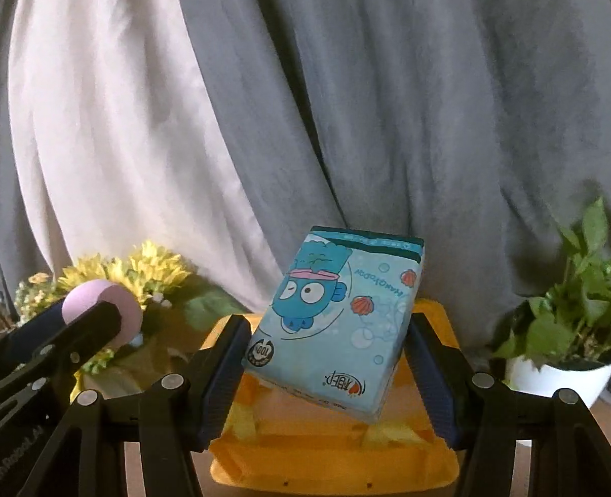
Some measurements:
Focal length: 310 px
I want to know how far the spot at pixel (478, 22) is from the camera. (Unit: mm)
about 250 millimeters
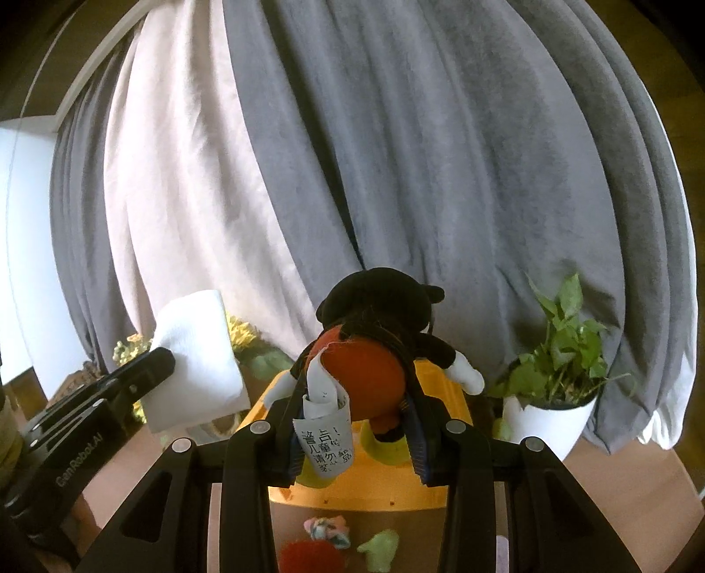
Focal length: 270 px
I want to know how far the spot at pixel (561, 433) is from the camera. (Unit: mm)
about 227 millimeters
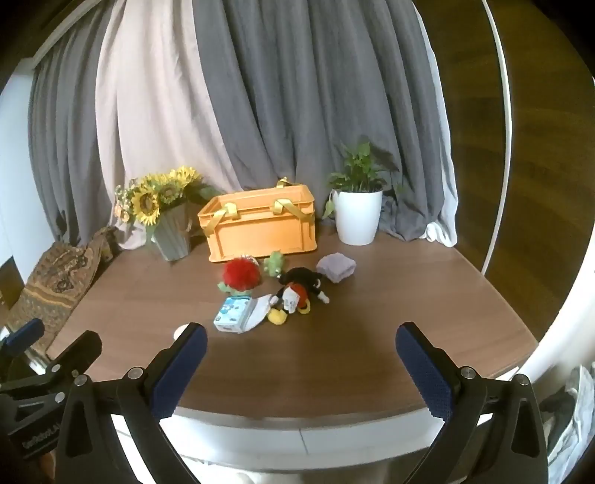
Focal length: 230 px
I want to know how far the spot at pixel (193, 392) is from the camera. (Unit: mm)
about 269 millimeters
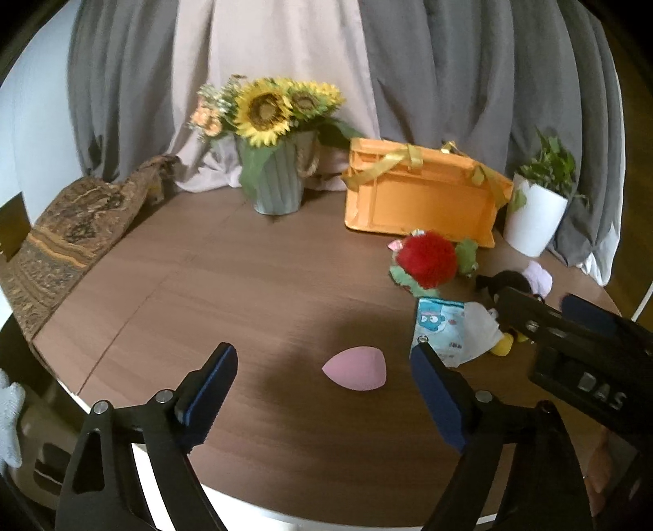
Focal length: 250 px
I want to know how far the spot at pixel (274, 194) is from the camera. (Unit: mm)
about 440 millimeters
